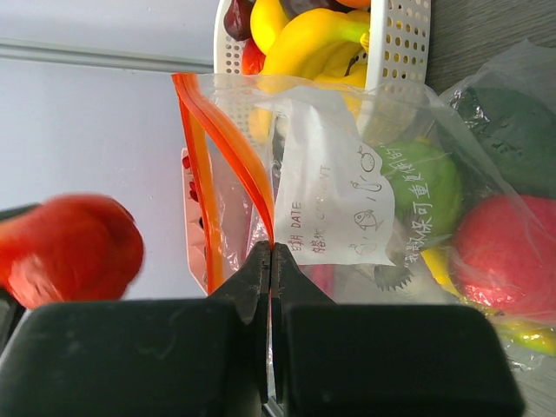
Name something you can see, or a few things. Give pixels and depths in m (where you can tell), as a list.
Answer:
- white basket (399, 43): 0.253 m
- bag (230, 226)
- orange-red zipper (222, 131): 0.150 m

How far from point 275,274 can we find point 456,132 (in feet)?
0.720

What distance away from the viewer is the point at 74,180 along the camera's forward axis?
725 millimetres

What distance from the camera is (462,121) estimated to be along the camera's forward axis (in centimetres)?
26.4

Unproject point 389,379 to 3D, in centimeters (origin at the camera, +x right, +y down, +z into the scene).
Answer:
(1.0, 1.5, 3.1)

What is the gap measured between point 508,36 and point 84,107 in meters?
0.750

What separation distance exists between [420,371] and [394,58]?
0.872 ft

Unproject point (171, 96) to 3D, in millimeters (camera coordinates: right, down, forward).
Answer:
(-251, -259, 788)

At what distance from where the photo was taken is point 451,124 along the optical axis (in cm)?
25.9

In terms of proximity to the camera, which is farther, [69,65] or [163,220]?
[163,220]

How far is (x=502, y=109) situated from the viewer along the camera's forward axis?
244 millimetres

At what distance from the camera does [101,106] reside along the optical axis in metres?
0.727

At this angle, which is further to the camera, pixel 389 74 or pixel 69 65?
pixel 69 65

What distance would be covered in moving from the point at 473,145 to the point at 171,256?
74.0 cm

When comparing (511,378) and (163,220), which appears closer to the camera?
(511,378)

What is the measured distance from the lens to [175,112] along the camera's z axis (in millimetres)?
798

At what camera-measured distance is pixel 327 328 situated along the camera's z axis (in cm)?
3.3

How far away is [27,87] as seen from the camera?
665 mm
